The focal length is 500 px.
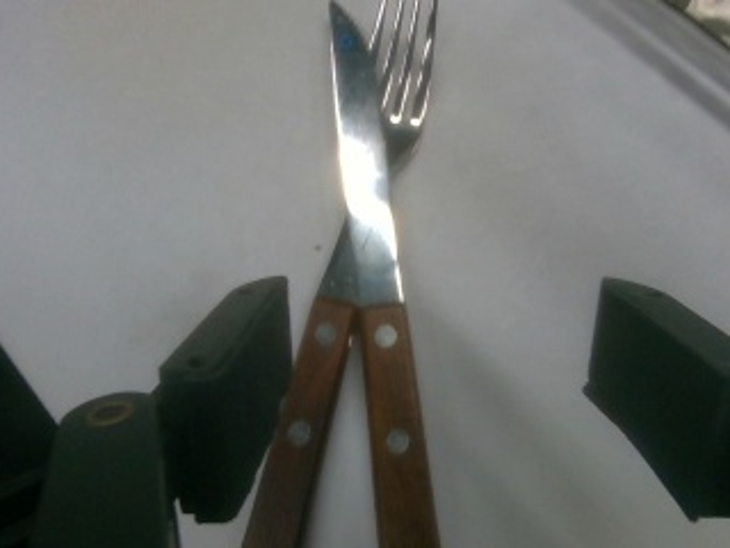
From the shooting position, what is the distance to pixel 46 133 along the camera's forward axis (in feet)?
0.562

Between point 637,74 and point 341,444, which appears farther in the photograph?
point 637,74

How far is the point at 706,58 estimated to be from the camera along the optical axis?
0.167 metres

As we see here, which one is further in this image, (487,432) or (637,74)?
(637,74)

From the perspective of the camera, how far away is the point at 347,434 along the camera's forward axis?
14.0 centimetres

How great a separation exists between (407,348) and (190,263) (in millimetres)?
73

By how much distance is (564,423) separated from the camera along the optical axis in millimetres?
137

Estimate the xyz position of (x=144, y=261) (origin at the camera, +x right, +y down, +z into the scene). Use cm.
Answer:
(-6.8, -0.4, 15.7)

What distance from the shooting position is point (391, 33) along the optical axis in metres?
0.175

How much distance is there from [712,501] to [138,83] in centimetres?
19.4

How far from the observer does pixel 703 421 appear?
0.219 ft

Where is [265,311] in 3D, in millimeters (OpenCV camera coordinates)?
(-17, 7, 87)

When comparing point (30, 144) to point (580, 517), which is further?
point (30, 144)

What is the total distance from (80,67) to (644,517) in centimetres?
22.8

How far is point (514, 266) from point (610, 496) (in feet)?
0.229

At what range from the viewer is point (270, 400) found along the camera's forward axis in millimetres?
90

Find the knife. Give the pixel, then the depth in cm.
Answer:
[375, 284], 14.5 cm

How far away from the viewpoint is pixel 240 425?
76mm
